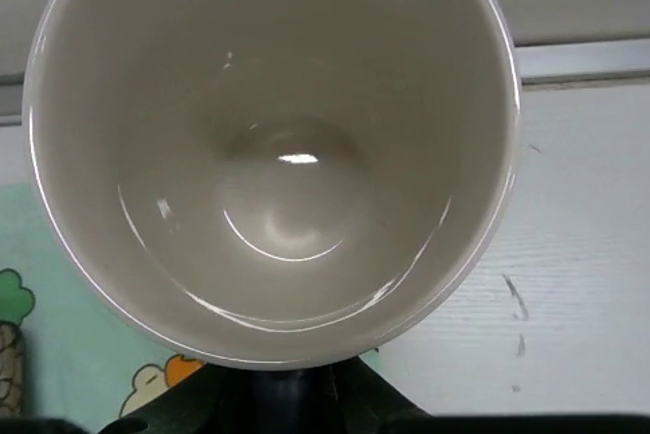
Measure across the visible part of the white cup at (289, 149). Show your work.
Real size ≈ 7.7 cm
Opposite edges: (31, 149), (515, 149)
Apparent size = 515 − 31 = 484 px
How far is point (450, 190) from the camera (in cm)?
9.7
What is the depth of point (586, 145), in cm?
30.5
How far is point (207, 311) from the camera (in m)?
0.106
